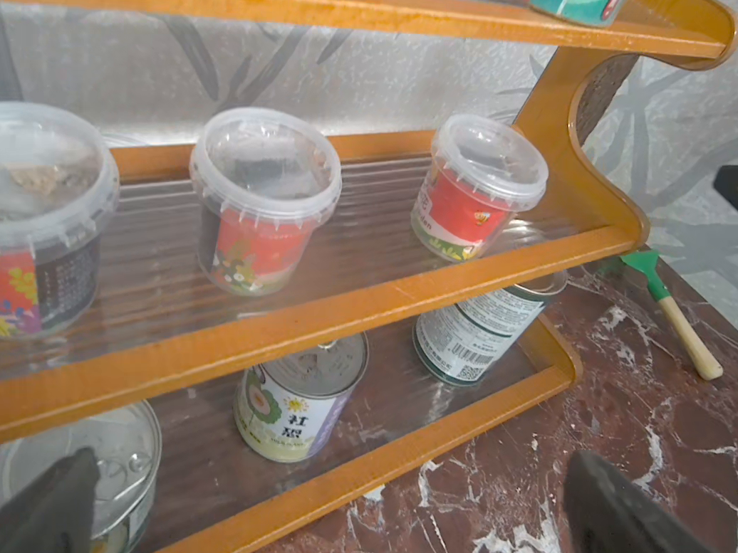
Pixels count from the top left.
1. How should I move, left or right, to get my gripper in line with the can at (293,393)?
left
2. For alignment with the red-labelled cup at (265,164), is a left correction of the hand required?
yes
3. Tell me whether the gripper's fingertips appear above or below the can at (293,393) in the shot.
below
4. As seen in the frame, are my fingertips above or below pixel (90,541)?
above
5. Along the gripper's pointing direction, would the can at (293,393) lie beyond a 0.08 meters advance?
yes
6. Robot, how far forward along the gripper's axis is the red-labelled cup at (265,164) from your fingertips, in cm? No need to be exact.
about 14 centimeters
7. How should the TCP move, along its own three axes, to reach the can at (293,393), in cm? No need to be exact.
2 centimeters to the left, 12 centimeters down, 14 centimeters forward
